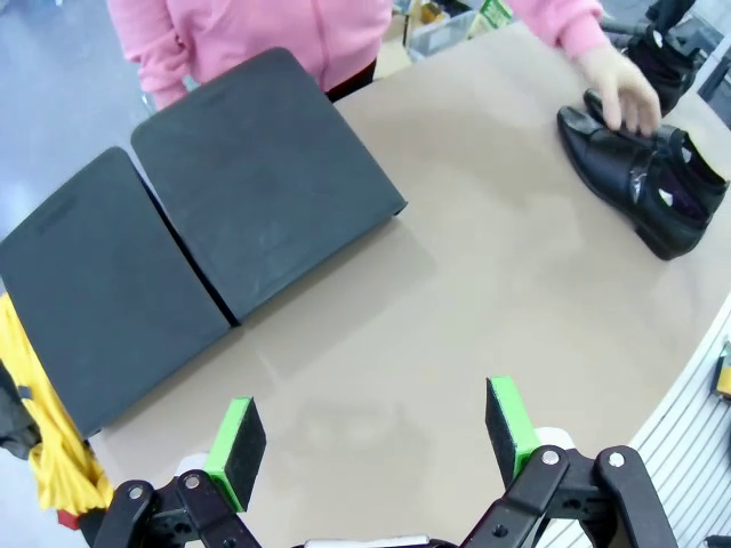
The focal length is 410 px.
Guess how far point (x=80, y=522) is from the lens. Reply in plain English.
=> Point (x=80, y=522) sits 73.6 centimetres from the camera.
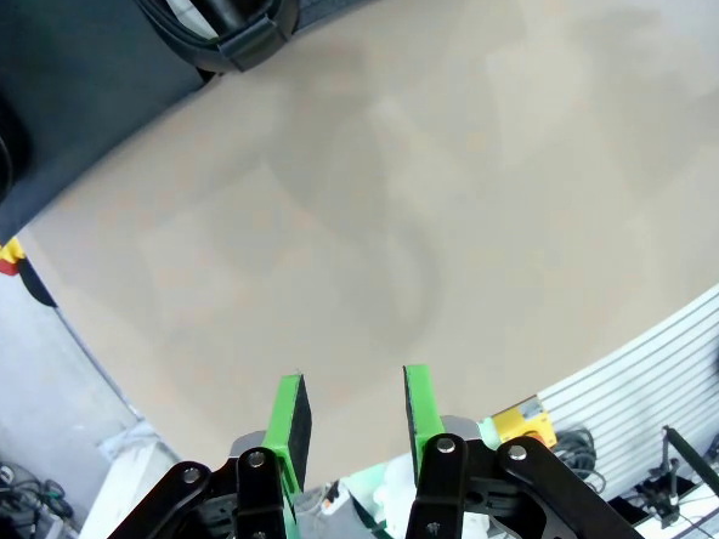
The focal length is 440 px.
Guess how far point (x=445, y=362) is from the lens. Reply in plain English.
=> Point (x=445, y=362) sits 39.5 centimetres from the camera.
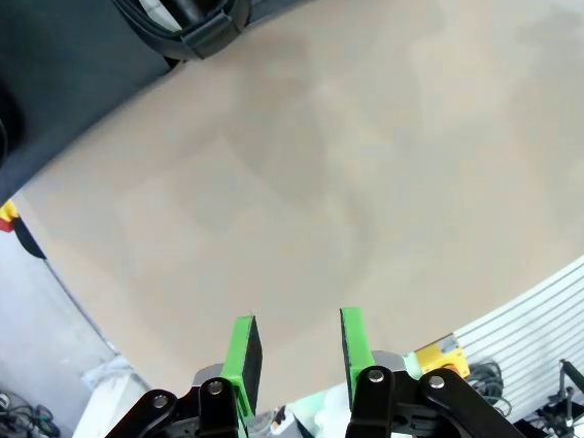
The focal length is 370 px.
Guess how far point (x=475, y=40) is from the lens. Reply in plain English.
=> Point (x=475, y=40) sits 29.5 centimetres from the camera.
